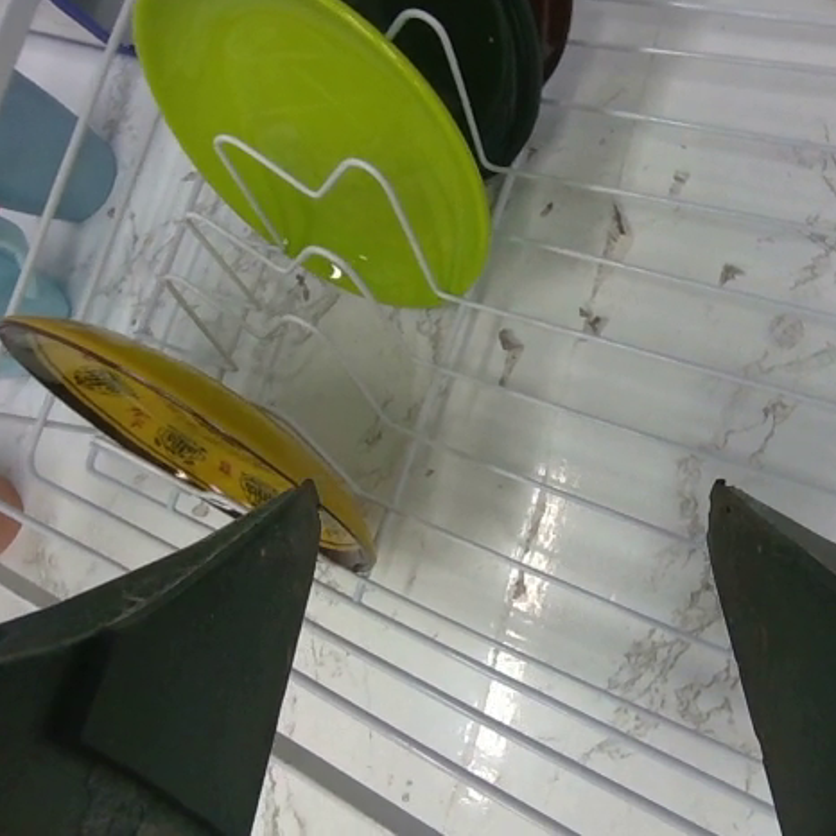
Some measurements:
**Question:** how far is the dish rack at (793, 266) off the gripper centerline, left or right? Measure in cm.
**Answer:** right by 10.8 centimeters

**Question:** how far in front of the tool tip is the plate at (103, 388), along the approach
Measure in cm.
**Answer:** 10.7 centimeters

**Question:** Would the gripper have to move left or right to meet the plate at (103, 388)?
**Answer:** left

